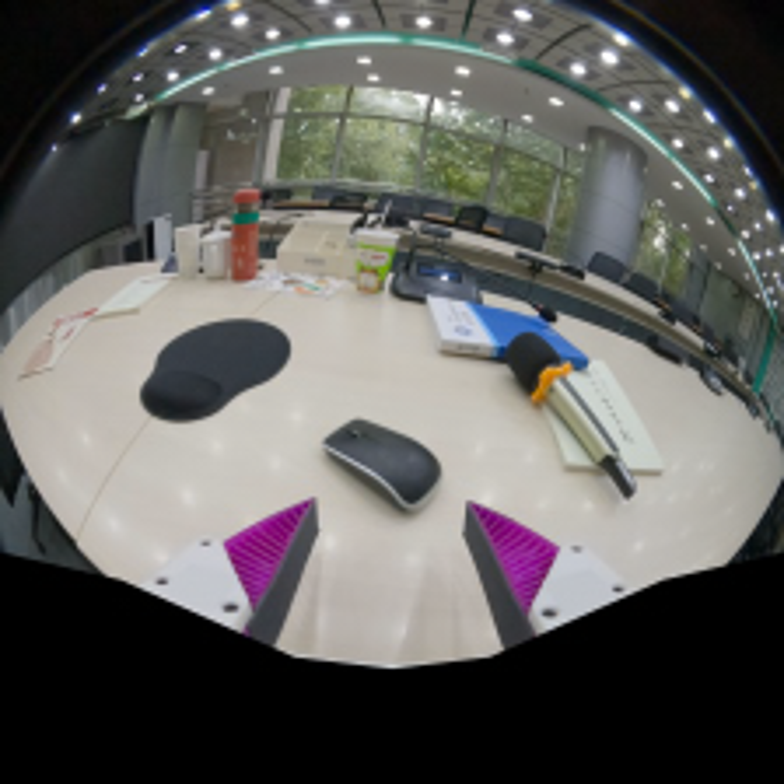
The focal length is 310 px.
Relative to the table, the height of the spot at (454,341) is 2.4 cm.
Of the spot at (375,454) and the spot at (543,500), the spot at (543,500) is lower.
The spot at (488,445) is 0.0 cm above the table.
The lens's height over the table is 22.3 cm.
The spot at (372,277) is 4.5 cm above the table.
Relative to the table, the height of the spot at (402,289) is 2.0 cm.
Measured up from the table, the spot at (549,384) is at 4.4 cm.
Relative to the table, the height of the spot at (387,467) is 2.8 cm.
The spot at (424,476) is 2.5 cm above the table.
